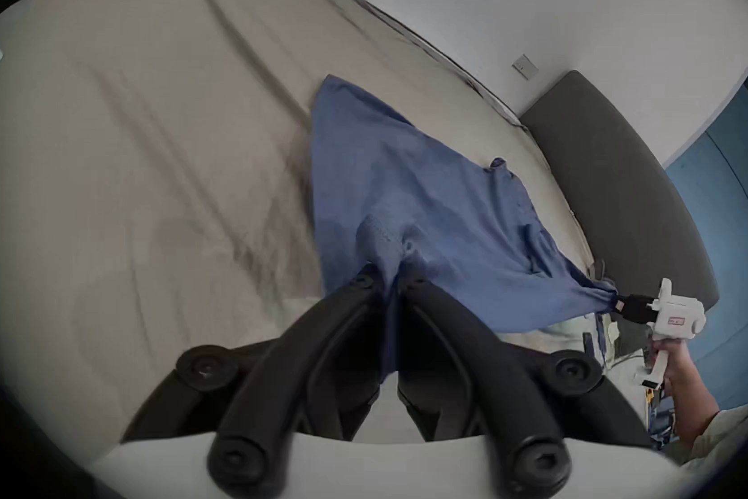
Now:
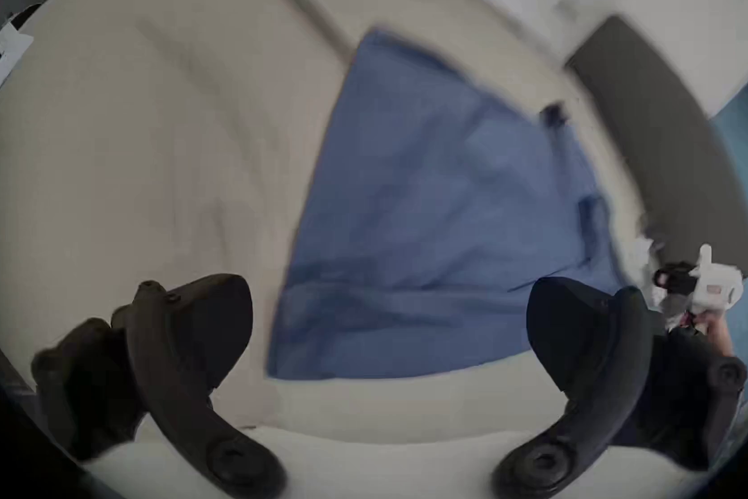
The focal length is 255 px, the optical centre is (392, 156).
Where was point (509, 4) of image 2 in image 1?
[468, 58]
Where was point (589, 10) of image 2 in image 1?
[546, 68]
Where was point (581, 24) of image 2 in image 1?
[537, 80]
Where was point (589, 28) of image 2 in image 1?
[544, 85]
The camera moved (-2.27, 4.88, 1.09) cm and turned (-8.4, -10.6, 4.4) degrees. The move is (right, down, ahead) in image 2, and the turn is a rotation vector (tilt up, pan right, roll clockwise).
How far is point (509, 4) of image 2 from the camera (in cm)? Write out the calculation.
Match in image 1: (468, 58)
Lens distortion: too large to triangulate
Depth by eye ≈ 108.6 cm
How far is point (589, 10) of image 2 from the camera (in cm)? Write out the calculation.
Match in image 1: (546, 68)
Lens distortion: too large to triangulate
Depth by eye ≈ 100.4 cm
